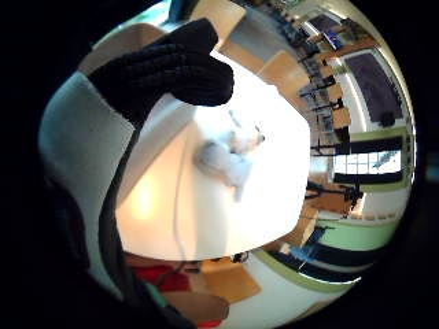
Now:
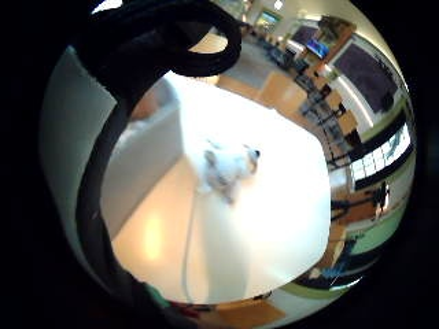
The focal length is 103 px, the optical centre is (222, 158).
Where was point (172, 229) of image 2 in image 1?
[179, 186]
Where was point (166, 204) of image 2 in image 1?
[175, 165]
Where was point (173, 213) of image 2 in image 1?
[181, 172]
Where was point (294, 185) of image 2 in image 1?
[279, 160]
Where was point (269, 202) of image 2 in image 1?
[257, 169]
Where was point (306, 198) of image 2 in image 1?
[288, 172]
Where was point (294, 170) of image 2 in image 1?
[281, 147]
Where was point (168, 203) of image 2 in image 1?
[176, 164]
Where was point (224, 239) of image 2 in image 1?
[220, 194]
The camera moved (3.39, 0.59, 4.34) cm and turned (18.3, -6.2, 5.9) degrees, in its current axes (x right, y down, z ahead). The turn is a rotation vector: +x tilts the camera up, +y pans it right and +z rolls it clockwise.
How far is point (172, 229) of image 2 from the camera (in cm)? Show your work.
Same point in image 1: (179, 186)
Lens distortion: too large to triangulate
Depth by eye: about 17.3 cm
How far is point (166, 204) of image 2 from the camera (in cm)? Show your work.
Same point in image 1: (175, 165)
Lens distortion: too large to triangulate
Depth by eye: about 19.3 cm
